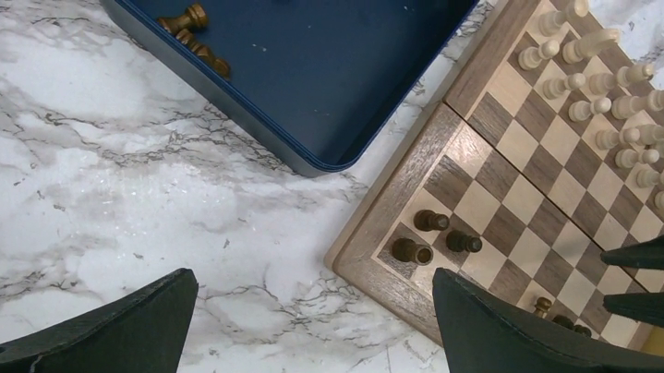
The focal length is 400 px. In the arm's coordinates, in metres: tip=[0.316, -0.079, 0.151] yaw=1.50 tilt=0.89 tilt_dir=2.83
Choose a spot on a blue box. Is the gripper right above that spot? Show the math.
Blue box: pixel (330, 59)
Where the gripper would land: (264, 250)
Offset right in the image ≈ 0.046 m
Offset up in the image ≈ 0.136 m
Image right, in the arm's axes = (cos(yaw), sin(yaw)) = (cos(1.50), sin(1.50)) = (0.071, 0.997)
Image up, in the arm's axes = (-sin(yaw), cos(yaw)) = (-0.997, 0.071)
Move = offset right * image right + offset up * image up = 0.046 * (0.071, 0.997) + 0.136 * (-0.997, 0.071) = (-0.132, 0.056) m
New position = tip + move = (0.316, -0.079) + (-0.132, 0.056) = (0.184, -0.023) m
Length of the move = sqrt((-0.132)^2 + 0.056^2) = 0.143 m
Lined up (within 0.02 m)? 0.143 >= 0.02, so no
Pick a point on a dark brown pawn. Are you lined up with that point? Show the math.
Dark brown pawn: pixel (411, 253)
Where the gripper would land: (264, 250)
Offset right in the image ≈ 0.088 m
Offset up in the image ≈ 0.000 m
Image right, in the arm's axes = (cos(yaw), sin(yaw)) = (cos(1.50), sin(1.50)) = (0.071, 0.997)
Image up, in the arm's axes = (-sin(yaw), cos(yaw)) = (-0.997, 0.071)
Move = offset right * image right + offset up * image up = 0.088 * (0.071, 0.997) + 0.000 * (-0.997, 0.071) = (0.006, 0.088) m
New position = tip + move = (0.316, -0.079) + (0.006, 0.088) = (0.322, 0.009) m
Length of the move = sqrt(0.006^2 + 0.088^2) = 0.088 m
Lined up (within 0.02 m)? 0.088 >= 0.02, so no
